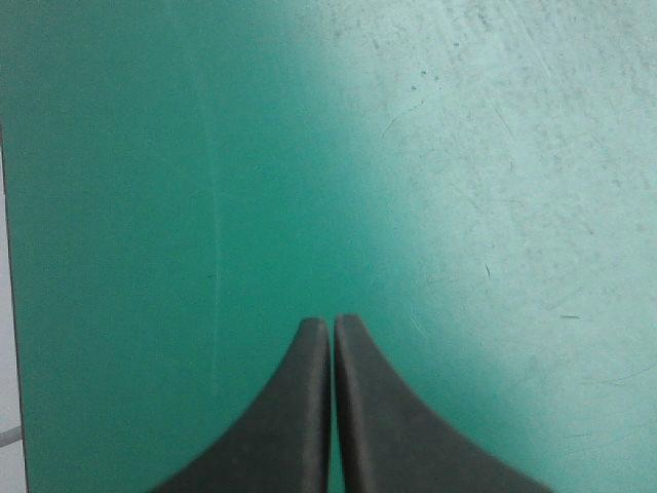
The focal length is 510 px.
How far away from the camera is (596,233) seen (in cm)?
30.0

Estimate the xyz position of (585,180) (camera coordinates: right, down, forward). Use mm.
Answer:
(158, -25, 310)

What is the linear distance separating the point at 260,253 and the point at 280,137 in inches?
3.55

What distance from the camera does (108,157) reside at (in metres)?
0.430

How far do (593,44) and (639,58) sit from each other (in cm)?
2.8

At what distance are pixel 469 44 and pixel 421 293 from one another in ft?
0.584

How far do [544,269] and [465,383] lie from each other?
82 millimetres

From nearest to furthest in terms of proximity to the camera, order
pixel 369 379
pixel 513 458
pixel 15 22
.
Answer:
1. pixel 369 379
2. pixel 513 458
3. pixel 15 22

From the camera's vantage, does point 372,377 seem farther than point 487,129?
No

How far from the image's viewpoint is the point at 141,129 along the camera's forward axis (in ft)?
1.405

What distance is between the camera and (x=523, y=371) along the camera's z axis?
29.3 centimetres

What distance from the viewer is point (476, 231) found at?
321 millimetres

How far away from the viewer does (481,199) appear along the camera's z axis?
12.83 inches

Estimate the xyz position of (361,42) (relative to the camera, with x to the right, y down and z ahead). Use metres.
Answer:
(0.028, -0.135, 0.385)

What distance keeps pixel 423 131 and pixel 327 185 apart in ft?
0.249

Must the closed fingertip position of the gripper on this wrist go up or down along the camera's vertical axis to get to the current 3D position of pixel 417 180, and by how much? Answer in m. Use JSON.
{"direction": "up", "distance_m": 0.059}

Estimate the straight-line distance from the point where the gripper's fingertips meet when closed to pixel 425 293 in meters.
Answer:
0.210

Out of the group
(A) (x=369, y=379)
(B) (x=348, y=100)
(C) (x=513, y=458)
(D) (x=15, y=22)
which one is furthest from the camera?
(D) (x=15, y=22)

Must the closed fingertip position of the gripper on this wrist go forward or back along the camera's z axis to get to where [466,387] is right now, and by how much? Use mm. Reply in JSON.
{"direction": "forward", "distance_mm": 179}

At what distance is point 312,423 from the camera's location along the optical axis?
75mm

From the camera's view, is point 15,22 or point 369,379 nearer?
point 369,379

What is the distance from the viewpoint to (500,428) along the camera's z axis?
288 mm

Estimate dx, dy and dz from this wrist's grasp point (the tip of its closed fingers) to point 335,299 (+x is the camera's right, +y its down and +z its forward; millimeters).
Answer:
(6, 21, 217)

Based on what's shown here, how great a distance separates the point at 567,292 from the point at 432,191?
0.100 meters

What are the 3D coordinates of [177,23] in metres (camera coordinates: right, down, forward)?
(-0.129, -0.174, 0.448)

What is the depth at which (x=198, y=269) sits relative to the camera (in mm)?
375

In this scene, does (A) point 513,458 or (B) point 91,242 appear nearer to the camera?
(A) point 513,458
